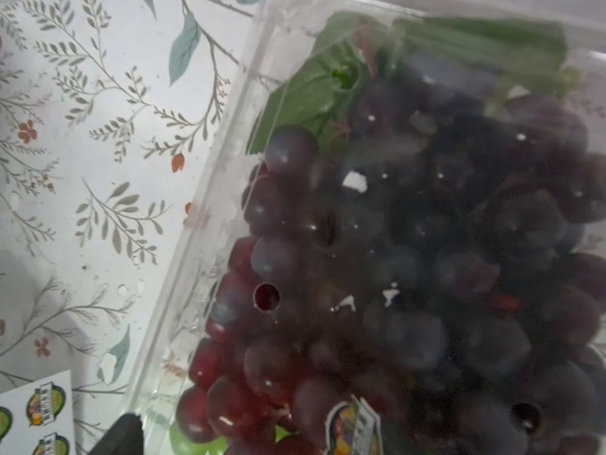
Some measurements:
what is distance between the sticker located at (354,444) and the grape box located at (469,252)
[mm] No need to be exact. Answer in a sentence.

I'd say 62 millimetres.

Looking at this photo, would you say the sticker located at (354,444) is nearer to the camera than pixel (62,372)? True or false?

True

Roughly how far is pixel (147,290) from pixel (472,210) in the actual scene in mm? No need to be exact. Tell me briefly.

Looks like 168 millimetres.

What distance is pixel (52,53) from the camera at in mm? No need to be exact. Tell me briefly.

Approximately 213 millimetres.

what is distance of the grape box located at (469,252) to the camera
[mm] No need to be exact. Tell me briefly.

Roughly 107 millimetres from the viewpoint.

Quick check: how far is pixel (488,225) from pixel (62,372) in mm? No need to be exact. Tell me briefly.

Just about 230 millimetres.

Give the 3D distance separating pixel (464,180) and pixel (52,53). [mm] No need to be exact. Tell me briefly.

249 millimetres

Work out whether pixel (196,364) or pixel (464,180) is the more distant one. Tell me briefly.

Pixel (196,364), by depth.

